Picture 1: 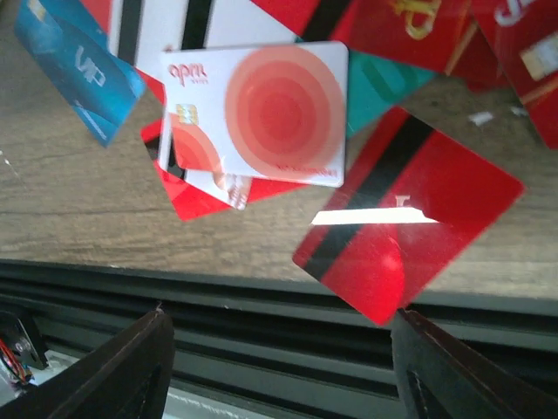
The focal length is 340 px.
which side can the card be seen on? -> right
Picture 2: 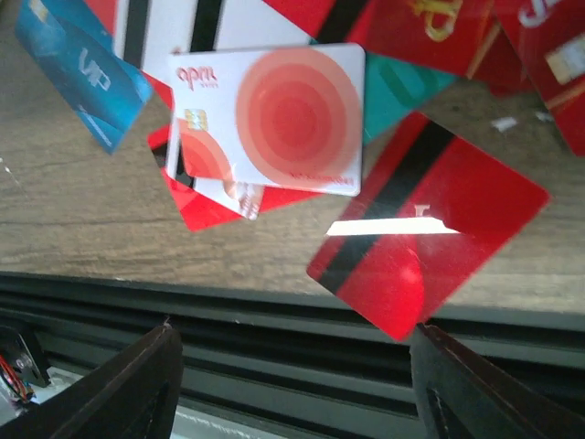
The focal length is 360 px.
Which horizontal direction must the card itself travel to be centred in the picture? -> left
